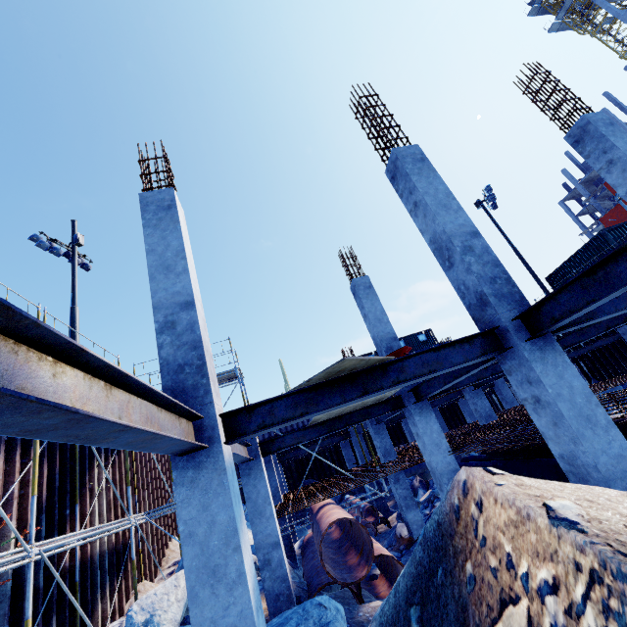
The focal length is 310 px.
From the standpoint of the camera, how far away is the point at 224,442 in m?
3.97

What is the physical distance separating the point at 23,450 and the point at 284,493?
11.9m

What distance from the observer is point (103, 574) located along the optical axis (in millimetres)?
10109

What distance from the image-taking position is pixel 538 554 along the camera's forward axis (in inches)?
43.1

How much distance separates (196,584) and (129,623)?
5601 mm

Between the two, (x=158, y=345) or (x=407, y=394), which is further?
(x=407, y=394)

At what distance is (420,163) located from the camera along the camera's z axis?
6352 millimetres

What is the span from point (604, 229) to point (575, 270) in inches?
113

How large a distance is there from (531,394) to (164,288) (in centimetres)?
574

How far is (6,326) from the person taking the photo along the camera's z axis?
135 centimetres

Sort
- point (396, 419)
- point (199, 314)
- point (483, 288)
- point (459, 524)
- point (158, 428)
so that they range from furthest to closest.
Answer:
point (396, 419) → point (483, 288) → point (199, 314) → point (158, 428) → point (459, 524)

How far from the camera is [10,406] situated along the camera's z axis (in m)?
1.22

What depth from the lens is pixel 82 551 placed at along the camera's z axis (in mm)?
9531

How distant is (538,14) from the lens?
43.4m

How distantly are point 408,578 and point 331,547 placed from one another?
10.7 metres

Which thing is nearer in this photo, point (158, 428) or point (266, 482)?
point (158, 428)

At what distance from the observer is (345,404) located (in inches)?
171

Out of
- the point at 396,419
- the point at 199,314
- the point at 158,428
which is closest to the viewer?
the point at 158,428

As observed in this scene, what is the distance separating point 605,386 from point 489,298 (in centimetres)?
978

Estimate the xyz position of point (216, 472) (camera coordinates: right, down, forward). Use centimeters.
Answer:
(-115, 188, 370)

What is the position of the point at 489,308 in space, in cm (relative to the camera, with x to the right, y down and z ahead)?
(282, -9, 504)

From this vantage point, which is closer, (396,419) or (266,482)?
(266,482)

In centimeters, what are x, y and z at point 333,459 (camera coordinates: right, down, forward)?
(169, 1231, 2634)
